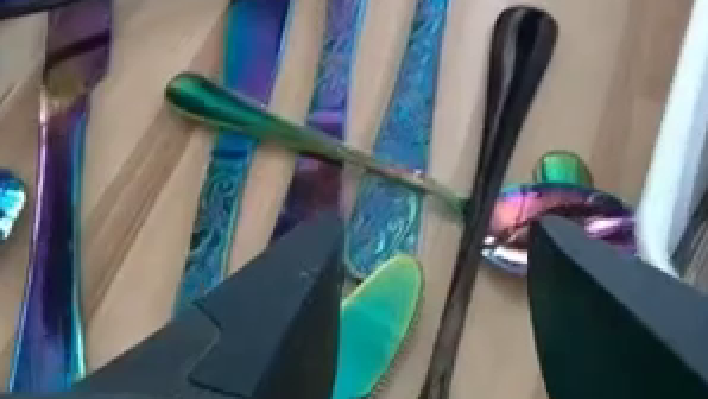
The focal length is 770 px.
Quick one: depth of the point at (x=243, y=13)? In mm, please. 246 mm.
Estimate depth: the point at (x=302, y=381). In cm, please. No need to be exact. 8 cm from the camera.
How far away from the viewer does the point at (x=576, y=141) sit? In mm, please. 217 mm or so.
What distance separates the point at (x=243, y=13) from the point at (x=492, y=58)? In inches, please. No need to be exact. About 3 in, straight-line.
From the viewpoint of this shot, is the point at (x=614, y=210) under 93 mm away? No
